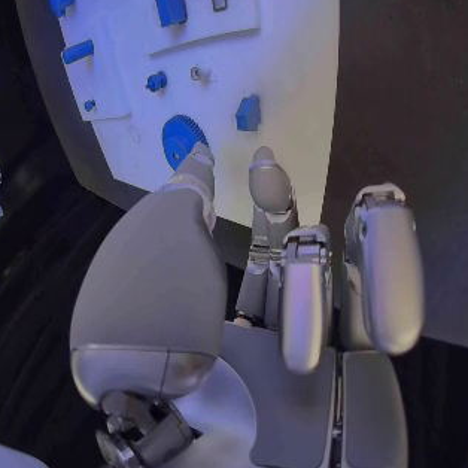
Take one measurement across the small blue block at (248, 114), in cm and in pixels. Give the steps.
Actual size ~ 2.4 cm
Edges: (248, 97), (248, 130)
Size in pixels = 130 - 97 = 33 px
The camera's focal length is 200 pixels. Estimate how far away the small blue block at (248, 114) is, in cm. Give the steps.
Depth = focal length * actual size / size in pixels = 200 * 2.4 / 33 = 14.5 cm
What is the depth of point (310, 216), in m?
0.185
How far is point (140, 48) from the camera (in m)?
0.169
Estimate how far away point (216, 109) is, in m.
0.172
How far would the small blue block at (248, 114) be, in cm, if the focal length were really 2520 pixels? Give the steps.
Depth = focal length * actual size / size in pixels = 2520 * 2.4 / 33 = 183.3 cm
